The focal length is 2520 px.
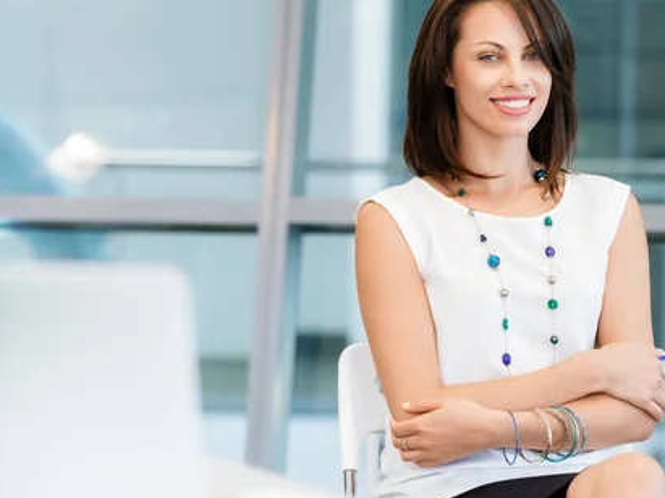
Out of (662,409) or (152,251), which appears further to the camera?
(152,251)

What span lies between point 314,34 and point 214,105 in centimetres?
36

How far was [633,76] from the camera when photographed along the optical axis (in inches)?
287

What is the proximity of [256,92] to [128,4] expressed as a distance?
0.47 m

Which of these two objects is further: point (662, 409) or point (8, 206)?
point (8, 206)

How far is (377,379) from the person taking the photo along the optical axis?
14.3 feet

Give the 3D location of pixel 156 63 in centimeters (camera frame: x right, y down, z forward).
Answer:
(-52, -55, 745)

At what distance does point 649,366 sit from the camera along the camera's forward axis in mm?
3782

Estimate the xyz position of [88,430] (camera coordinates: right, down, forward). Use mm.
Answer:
(-172, 129, 1781)

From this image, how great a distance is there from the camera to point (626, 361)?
149 inches

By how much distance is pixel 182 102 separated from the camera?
7.44 m

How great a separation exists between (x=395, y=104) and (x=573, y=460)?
3.61 meters

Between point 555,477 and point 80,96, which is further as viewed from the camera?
point 80,96

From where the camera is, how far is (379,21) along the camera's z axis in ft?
24.2

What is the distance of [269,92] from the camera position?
23.8ft

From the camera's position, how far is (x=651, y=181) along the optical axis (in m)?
7.13

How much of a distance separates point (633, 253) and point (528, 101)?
12.4 inches

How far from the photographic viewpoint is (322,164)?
7316 millimetres

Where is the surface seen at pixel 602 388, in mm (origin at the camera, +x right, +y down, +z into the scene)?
(403, 209, 3749)

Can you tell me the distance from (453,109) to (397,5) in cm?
313

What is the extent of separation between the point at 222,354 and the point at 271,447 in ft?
1.32
